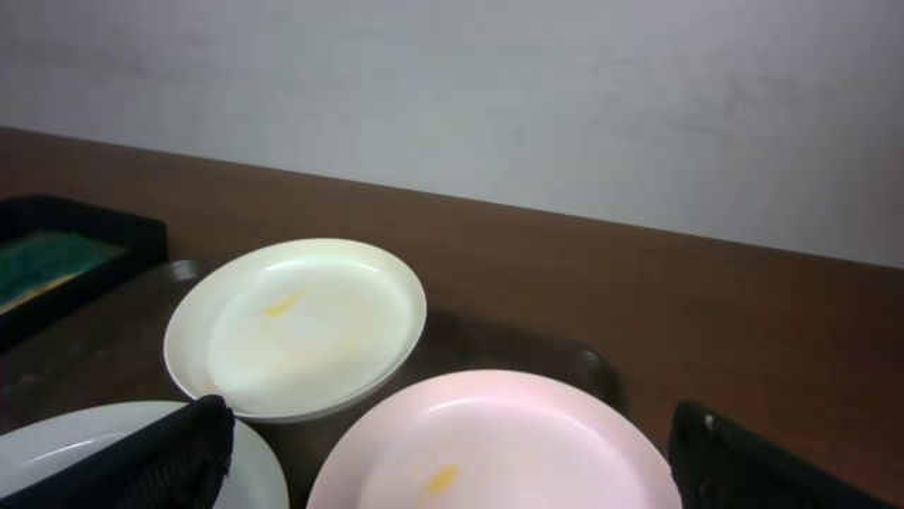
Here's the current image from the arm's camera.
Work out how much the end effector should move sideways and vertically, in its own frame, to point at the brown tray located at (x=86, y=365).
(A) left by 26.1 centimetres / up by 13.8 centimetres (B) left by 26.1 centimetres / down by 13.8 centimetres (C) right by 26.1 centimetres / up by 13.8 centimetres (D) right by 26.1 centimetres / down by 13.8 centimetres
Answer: (B) left by 26.1 centimetres / down by 13.8 centimetres
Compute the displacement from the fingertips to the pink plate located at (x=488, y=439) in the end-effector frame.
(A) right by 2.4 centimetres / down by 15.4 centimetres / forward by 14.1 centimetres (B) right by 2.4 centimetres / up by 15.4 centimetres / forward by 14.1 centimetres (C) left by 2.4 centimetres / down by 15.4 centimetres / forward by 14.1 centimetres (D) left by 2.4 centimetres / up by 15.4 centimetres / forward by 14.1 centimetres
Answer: (A) right by 2.4 centimetres / down by 15.4 centimetres / forward by 14.1 centimetres
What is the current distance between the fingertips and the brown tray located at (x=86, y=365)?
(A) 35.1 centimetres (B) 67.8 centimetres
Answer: (A) 35.1 centimetres
